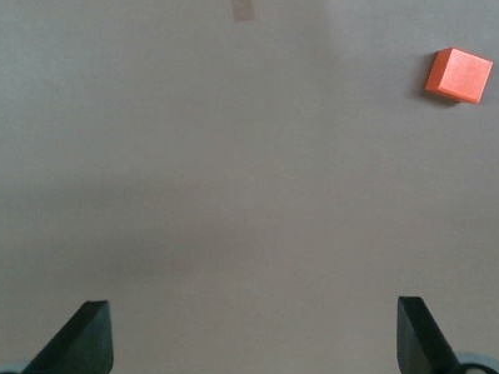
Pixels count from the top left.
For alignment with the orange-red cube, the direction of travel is right.
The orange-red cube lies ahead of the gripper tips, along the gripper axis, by 14.7 inches.
